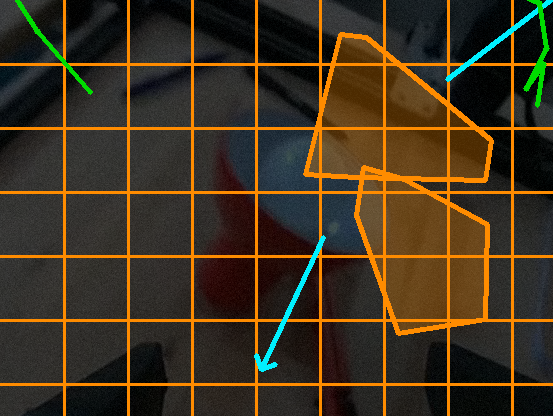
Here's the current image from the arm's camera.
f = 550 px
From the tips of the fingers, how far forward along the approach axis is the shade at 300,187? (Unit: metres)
0.22m
